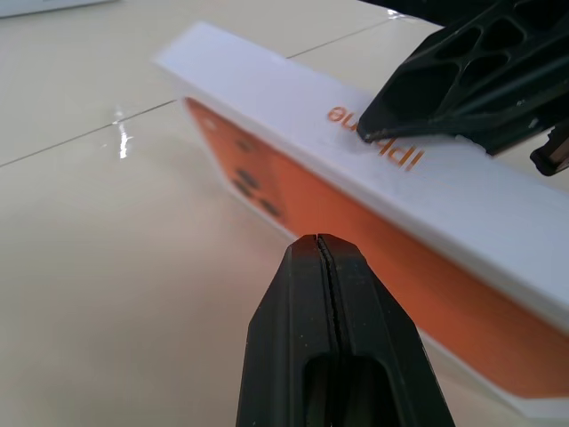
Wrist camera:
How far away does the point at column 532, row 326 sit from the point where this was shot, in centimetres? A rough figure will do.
9 centimetres
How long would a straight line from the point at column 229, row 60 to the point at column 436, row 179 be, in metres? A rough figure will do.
0.09 metres
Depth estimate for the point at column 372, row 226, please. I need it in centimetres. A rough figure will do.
11 centimetres
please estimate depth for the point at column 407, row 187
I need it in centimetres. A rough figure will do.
9 centimetres
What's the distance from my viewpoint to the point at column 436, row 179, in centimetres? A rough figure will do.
9 centimetres
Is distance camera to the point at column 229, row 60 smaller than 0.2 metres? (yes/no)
Yes
